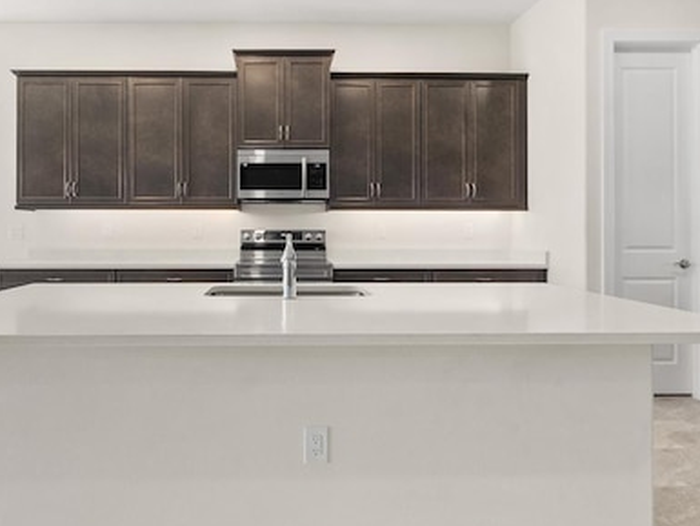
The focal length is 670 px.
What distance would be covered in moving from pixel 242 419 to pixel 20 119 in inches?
156

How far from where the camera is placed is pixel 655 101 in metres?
4.56

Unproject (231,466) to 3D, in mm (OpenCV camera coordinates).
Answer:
(-376, 640, 2121)

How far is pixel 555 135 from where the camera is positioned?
488 centimetres

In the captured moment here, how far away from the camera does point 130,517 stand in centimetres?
210

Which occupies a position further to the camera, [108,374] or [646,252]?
[646,252]

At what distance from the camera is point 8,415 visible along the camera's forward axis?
2.04 m

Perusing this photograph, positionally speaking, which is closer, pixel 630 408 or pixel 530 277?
pixel 630 408

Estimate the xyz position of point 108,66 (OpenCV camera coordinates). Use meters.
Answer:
(-2.01, -1.63, 5.38)

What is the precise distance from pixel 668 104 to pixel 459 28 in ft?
6.11

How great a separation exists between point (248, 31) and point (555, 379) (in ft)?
14.0

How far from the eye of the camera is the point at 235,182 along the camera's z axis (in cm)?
517

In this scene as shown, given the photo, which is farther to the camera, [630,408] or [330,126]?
[330,126]

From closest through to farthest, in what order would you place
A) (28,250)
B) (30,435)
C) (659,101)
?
(30,435) < (659,101) < (28,250)

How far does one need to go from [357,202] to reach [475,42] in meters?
1.75

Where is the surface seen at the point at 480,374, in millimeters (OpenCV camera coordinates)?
(408, 348, 2175)

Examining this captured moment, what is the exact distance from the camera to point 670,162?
4.60m

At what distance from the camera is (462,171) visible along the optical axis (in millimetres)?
5390

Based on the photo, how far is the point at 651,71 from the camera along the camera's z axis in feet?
14.9

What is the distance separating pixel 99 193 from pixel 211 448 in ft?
11.5

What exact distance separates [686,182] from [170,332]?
3984 mm

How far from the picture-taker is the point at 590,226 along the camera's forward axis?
4.42 meters

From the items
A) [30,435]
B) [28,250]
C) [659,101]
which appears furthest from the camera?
[28,250]
